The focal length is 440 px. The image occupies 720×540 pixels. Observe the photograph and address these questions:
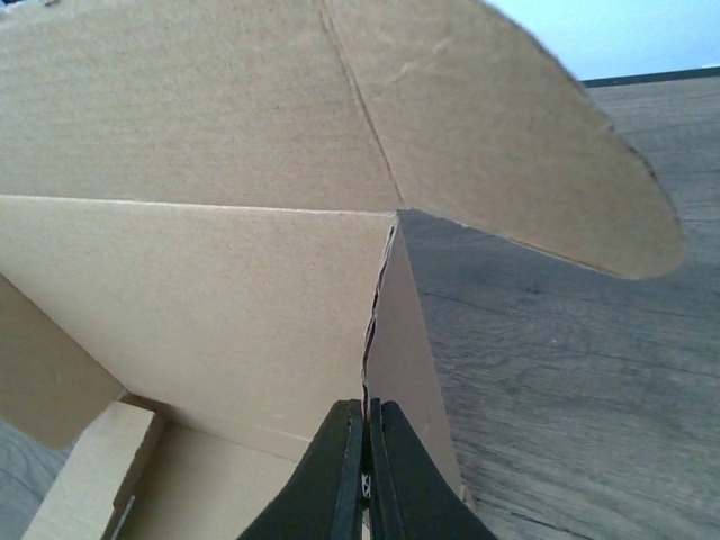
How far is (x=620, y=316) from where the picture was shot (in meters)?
0.30

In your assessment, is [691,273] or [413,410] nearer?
[413,410]

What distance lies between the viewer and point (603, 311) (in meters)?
0.31

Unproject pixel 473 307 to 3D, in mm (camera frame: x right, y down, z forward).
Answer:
(91, 30, 348)

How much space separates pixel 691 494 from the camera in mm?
237

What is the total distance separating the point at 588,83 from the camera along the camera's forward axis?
45.7cm

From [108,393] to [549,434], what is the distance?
299mm

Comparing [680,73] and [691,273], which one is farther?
[680,73]

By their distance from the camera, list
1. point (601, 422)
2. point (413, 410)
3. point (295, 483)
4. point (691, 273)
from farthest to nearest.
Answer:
point (691, 273) → point (601, 422) → point (413, 410) → point (295, 483)

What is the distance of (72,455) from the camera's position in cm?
30.7

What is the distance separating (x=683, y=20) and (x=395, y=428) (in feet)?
1.64

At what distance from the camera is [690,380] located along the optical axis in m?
0.27

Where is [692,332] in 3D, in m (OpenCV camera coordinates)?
(0.217, 0.041, 0.281)

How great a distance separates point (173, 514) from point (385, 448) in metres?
0.30

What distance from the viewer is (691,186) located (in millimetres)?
339

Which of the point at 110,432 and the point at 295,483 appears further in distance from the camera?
the point at 110,432

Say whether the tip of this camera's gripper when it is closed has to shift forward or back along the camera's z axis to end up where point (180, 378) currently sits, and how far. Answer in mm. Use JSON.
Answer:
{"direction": "forward", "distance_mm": 165}

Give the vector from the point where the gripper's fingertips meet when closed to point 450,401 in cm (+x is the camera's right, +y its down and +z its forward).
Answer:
(6.5, 5.9, 21.8)

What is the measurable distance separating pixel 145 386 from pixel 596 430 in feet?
0.97

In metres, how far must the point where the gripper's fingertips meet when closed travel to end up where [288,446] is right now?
0.21

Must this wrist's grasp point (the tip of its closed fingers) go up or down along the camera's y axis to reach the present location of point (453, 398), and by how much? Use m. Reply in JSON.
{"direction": "down", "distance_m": 0.058}

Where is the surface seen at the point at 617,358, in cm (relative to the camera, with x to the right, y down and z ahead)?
(17.2, 5.9, 28.9)

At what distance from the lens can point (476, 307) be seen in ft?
1.14

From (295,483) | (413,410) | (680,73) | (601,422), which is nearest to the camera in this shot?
(295,483)

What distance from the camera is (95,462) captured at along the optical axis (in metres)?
0.30

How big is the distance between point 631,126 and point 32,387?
0.50m
